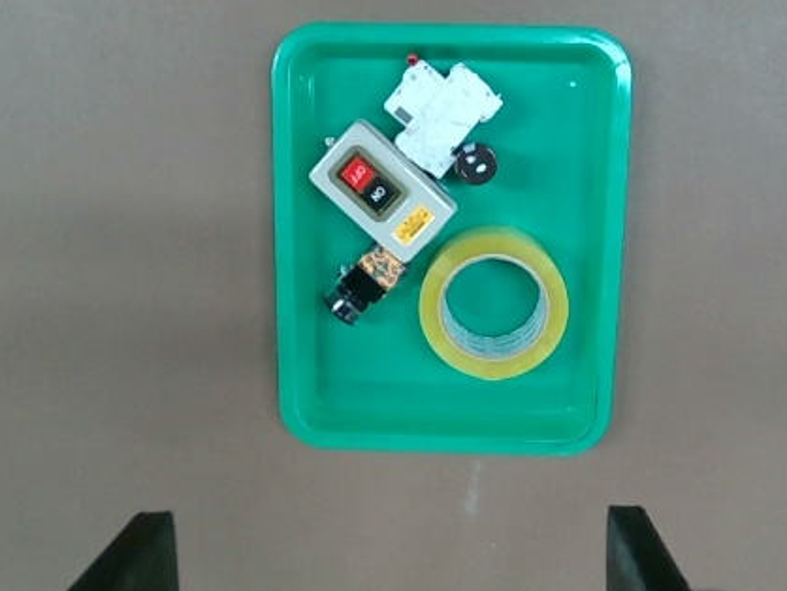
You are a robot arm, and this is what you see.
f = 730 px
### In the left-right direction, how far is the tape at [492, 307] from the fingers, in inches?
2.0 in to the right.

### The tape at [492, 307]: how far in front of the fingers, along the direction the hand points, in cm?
42.7 cm.

